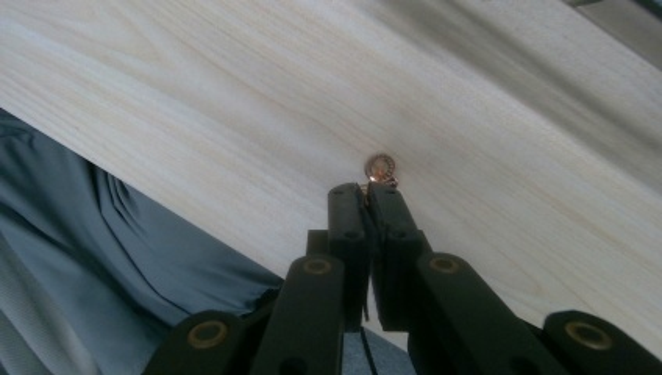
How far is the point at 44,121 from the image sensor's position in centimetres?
15.1

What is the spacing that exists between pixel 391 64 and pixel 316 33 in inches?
1.18

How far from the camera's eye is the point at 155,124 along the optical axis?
0.145 m

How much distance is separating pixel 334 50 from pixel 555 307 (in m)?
0.145

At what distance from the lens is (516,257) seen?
14.4 centimetres

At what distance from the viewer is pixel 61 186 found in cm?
23.7

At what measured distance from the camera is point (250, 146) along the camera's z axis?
14.3 cm

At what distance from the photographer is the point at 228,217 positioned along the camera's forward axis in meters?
0.157

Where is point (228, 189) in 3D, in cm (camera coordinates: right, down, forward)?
(-4.6, 0.1, 15.2)

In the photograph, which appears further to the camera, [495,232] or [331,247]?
[495,232]

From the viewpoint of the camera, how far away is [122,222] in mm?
225

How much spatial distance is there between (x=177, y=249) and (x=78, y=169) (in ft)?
0.315

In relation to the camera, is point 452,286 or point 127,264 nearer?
point 452,286

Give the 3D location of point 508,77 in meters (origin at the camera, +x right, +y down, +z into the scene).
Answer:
(0.064, -0.039, 0.121)

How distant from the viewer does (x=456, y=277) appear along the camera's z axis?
67 millimetres

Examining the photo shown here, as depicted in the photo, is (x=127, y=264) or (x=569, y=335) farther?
(x=127, y=264)
